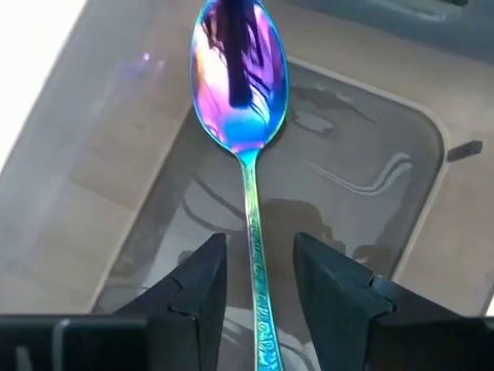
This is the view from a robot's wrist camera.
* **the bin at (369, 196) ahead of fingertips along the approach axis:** 46 mm.
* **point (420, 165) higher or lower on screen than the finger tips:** Higher.
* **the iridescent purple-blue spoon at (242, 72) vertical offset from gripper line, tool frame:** 51 mm up.
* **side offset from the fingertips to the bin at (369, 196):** 52 mm to the right.
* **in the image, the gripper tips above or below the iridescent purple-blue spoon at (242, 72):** Below.
